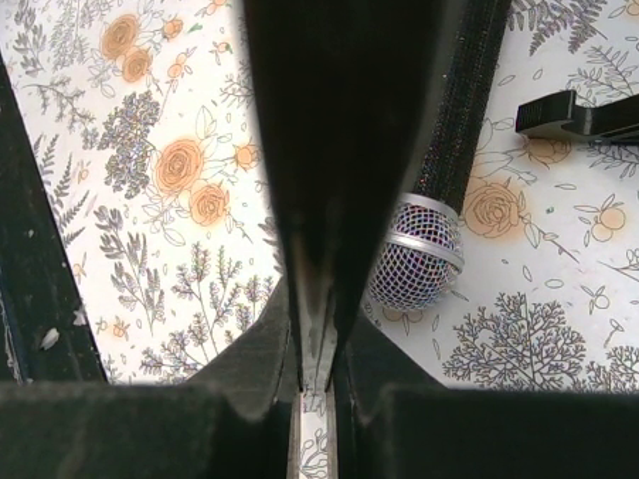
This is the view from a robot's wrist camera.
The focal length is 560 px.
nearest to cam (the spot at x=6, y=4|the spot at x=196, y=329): the spot at x=196, y=329
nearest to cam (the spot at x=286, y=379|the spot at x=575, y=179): the spot at x=286, y=379
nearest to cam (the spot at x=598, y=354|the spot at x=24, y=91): the spot at x=598, y=354
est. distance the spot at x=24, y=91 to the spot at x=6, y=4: 0.128 meters
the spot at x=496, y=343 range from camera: 0.247 meters
